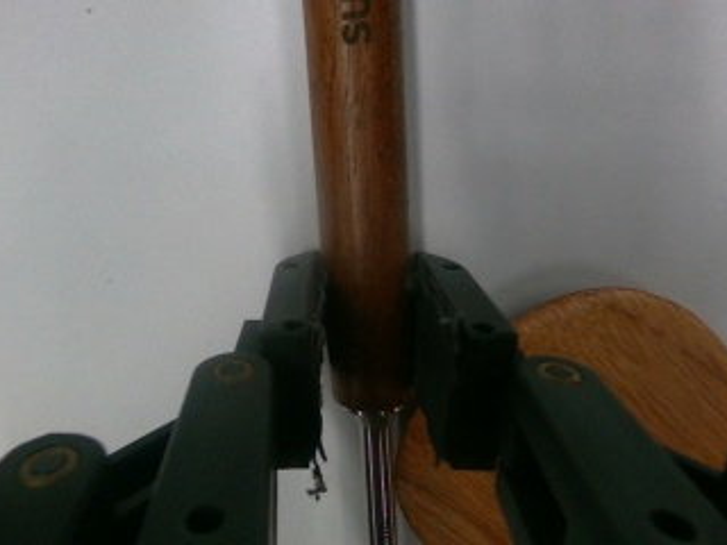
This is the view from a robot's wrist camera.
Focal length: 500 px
**Question:** What's the distance to the brown handle at [360, 171] from the camera position?
(A) 170mm
(B) 39mm
(C) 82mm
(D) 19mm
**Answer:** C

**Question:** From the camera, how far is the thin metal shaft at [380, 478]?
(A) 98mm
(B) 197mm
**Answer:** A

**Question:** Camera-to-spot at pixel [62, 305] range?
(A) 111mm
(B) 189mm
**Answer:** A

**Question:** need distance the brown handle at [360, 171] to the thin metal shaft at [380, 478]
(A) 59mm
(B) 231mm
(C) 117mm
**Answer:** A

**Question:** The spot at pixel [425, 166] or the spot at pixel [357, 246], which one's closer?
(A) the spot at pixel [425, 166]
(B) the spot at pixel [357, 246]
**Answer:** B

**Question:** I want to know how far the spot at pixel [201, 223] is from the camera.
(A) 108mm
(B) 214mm
**Answer:** A

